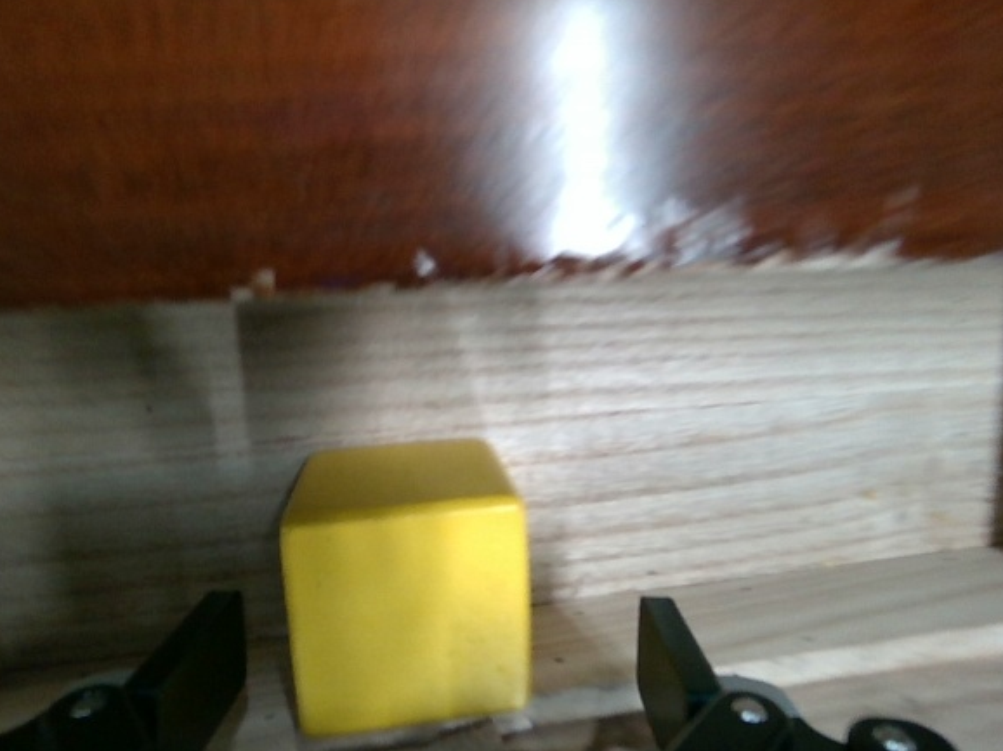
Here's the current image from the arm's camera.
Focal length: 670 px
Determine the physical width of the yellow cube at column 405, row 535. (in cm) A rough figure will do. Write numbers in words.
Five centimetres

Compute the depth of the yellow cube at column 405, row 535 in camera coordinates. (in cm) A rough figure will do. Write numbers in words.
Fourteen centimetres

